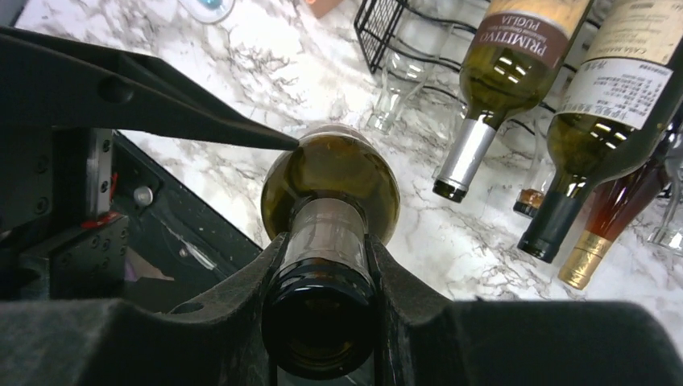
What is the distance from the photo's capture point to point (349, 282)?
0.093 m

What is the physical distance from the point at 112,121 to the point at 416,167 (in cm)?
37.7

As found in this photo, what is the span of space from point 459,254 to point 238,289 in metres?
0.404

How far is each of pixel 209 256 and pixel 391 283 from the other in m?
0.462

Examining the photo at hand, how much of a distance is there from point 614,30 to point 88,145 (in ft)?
1.164

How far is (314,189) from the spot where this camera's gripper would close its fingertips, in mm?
25

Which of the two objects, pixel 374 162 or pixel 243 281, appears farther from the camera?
pixel 374 162

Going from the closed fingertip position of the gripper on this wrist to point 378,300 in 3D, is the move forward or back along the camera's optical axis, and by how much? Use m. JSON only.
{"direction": "back", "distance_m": 0.072}

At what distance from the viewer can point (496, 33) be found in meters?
0.267

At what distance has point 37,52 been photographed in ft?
0.303

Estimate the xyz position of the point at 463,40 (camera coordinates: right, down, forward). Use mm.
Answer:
(149, -191, 429)

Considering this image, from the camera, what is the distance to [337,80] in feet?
1.501

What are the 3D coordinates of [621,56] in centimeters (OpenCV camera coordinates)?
(20.6, -10.3, 25.5)

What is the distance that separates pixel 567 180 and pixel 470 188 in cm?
15.9

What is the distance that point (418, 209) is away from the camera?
0.450 meters

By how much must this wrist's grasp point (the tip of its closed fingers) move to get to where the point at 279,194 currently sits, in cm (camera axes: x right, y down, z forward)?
(-2.5, -1.9, 1.7)

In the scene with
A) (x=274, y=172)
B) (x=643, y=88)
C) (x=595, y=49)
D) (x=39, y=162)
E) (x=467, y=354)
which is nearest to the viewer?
(x=467, y=354)

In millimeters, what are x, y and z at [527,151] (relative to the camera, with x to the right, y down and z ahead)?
(227, -54, 427)

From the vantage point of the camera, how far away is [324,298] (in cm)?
8.8

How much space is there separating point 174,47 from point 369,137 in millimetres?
307

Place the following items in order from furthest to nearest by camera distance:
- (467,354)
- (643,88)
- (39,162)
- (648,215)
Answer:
1. (648,215)
2. (643,88)
3. (39,162)
4. (467,354)

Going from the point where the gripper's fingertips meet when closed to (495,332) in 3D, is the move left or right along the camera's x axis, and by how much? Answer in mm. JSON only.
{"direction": "right", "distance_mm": 19}

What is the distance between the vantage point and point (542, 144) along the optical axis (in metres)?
0.405

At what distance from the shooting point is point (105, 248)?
0.170 m

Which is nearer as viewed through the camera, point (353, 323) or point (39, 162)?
point (353, 323)

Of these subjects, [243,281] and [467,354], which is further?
[243,281]

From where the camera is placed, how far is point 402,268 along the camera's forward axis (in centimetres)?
10.1
